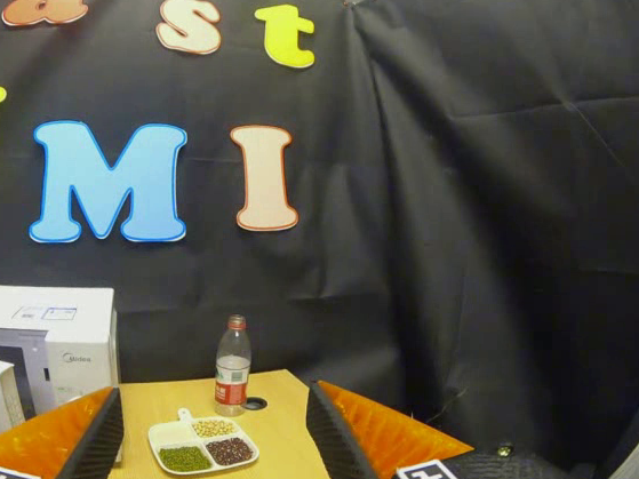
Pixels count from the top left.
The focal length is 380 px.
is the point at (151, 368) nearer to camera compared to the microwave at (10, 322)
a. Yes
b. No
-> b
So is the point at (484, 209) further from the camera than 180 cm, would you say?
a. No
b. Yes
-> a
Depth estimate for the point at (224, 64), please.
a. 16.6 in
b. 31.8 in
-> b
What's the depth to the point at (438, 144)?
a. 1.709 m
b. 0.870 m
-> b
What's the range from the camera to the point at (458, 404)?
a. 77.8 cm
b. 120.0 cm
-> a
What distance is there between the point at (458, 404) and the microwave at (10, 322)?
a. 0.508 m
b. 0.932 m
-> b
